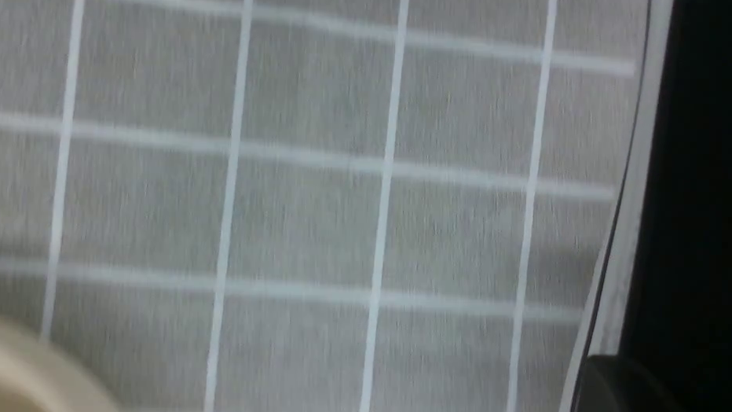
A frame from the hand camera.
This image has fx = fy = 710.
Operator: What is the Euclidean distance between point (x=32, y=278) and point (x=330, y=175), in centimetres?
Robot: approx. 9.6 cm
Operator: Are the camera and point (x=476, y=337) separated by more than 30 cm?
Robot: no
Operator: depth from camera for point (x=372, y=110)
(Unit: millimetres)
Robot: approx. 233 mm
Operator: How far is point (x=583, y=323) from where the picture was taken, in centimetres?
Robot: approx. 23.8 cm
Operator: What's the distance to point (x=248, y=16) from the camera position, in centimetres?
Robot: approx. 22.7 cm
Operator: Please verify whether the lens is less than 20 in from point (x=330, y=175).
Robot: yes
